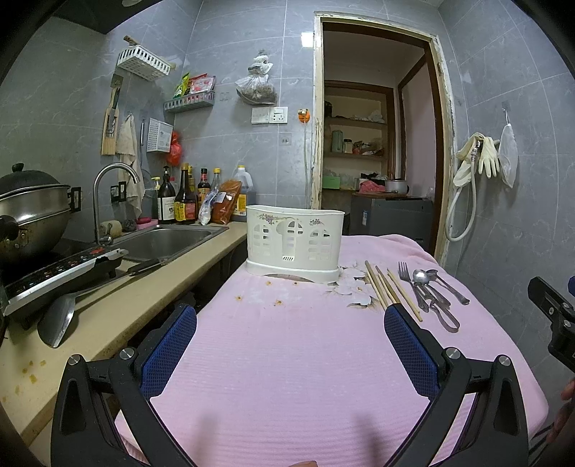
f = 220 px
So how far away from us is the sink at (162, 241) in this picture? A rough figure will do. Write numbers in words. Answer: eighty-one centimetres
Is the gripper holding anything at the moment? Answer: No, nothing
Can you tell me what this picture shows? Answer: It shows a grey-tiled kitchen with a pink-covered table holding a white container and some utensils, next to a counter with a sink, bottles and a covered pan.
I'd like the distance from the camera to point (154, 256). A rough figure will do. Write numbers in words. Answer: seventy-eight centimetres
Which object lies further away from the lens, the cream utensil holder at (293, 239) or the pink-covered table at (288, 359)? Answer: the cream utensil holder
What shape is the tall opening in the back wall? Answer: A tall rectangle
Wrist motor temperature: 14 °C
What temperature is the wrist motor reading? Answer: The wrist motor is reading 14 °C.
